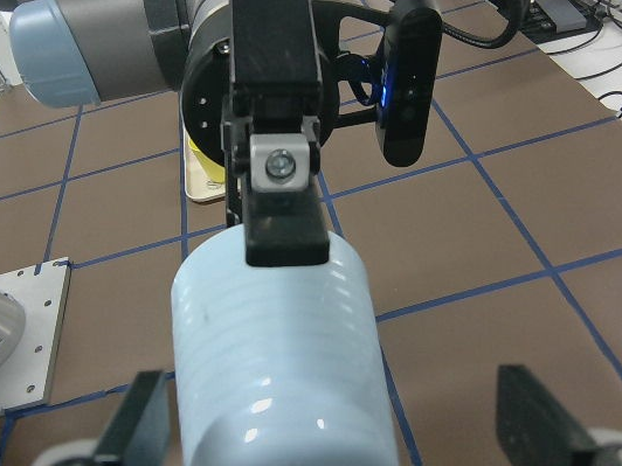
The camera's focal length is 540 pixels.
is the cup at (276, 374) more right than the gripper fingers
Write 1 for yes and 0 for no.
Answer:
0
